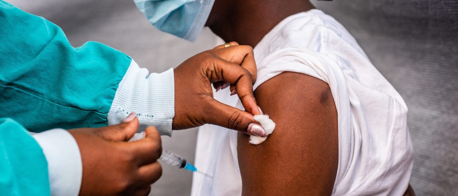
How wide must the gripper open to fit around the cotton ball at (266, 127)? (in metres)

0.022

